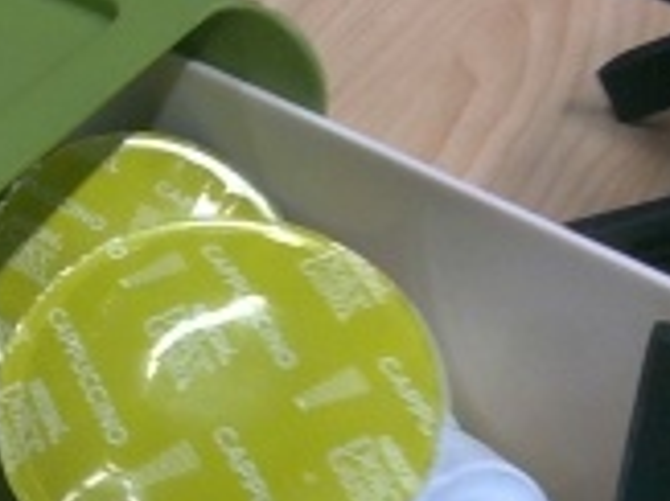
[request] depth from camera for the yellow-lidded cappuccino capsule at pixel 224,408
Use a full sentence. If it isn't there, say "NOT_FOUND".
[reply] Measured from the camera, the yellow-lidded cappuccino capsule at pixel 224,408 is 101 mm away.
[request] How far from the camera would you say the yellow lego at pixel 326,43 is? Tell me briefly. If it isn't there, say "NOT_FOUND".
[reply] NOT_FOUND
[request] whats closer to the camera the spot at pixel 474,203 or the spot at pixel 565,96
Use a full sentence.
[reply] The spot at pixel 474,203 and the spot at pixel 565,96 differ in depth, and the closer of them is the spot at pixel 474,203.
